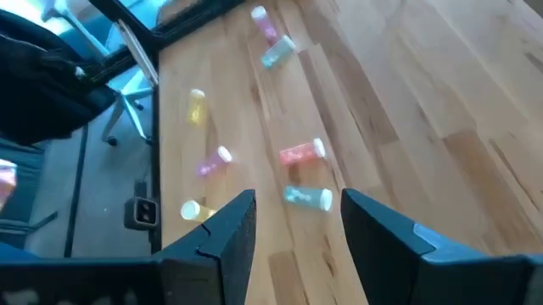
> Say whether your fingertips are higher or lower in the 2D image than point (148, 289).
higher
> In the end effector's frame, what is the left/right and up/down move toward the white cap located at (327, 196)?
54 mm to the right and 126 mm down
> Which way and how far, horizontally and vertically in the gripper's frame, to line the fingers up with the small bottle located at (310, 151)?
37 mm to the right and 86 mm down
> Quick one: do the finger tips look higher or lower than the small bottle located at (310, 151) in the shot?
lower
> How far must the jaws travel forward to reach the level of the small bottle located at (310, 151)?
287 mm
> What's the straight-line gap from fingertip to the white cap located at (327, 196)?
264 mm
